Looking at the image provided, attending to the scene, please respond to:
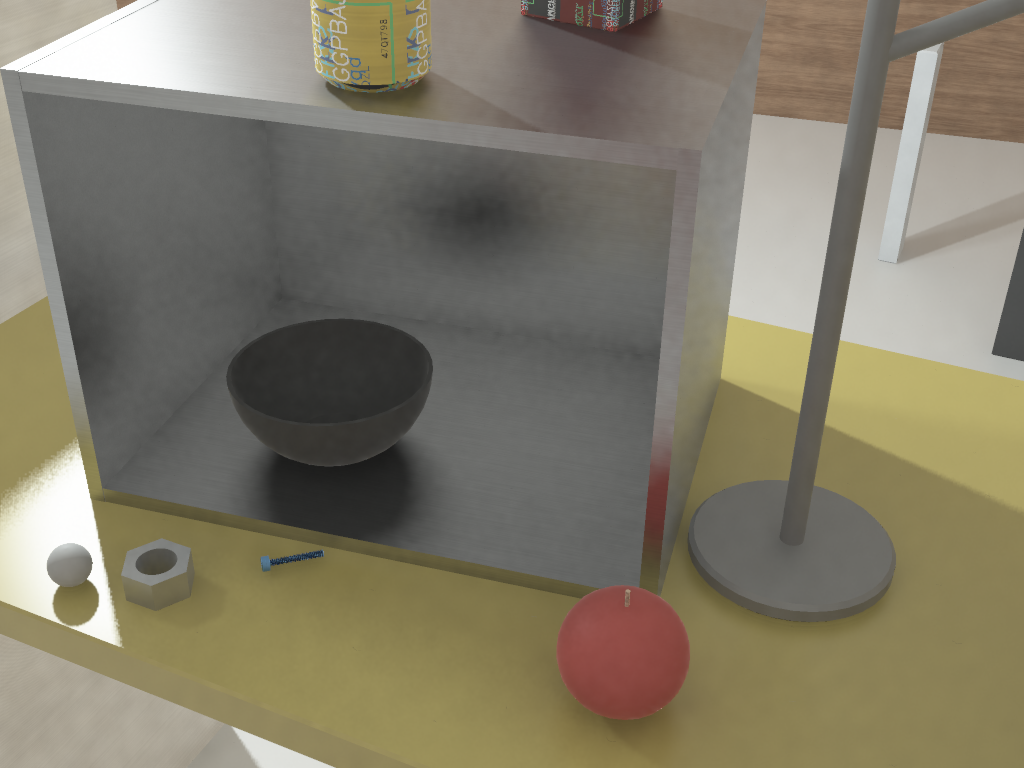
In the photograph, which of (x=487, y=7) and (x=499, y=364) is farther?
(x=499, y=364)

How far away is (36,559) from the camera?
31.01 inches

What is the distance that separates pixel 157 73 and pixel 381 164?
302mm

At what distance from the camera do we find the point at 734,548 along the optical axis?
30.88 inches

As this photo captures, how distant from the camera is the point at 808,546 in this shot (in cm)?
78.7

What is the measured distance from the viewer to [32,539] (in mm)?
804

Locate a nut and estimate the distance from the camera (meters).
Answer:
(158, 574), 0.746 meters

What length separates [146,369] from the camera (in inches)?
33.97

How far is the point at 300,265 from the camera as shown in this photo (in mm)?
1039

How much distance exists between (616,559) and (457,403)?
8.11 inches

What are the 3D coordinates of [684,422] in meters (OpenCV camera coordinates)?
(0.102, 0.023, 0.736)

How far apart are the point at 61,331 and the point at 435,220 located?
1.046 feet

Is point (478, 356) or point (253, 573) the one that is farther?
point (478, 356)

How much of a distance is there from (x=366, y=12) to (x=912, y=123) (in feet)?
7.87

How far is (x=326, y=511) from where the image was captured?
0.81m

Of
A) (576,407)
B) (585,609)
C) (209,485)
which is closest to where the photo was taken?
(585,609)

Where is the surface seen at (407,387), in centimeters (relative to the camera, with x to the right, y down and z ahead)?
(-7.5, 0.3, 89.5)

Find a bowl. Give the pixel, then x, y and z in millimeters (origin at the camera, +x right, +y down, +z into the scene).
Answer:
[330,389], at (-134, 4, 916)

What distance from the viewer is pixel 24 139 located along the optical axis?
0.70m
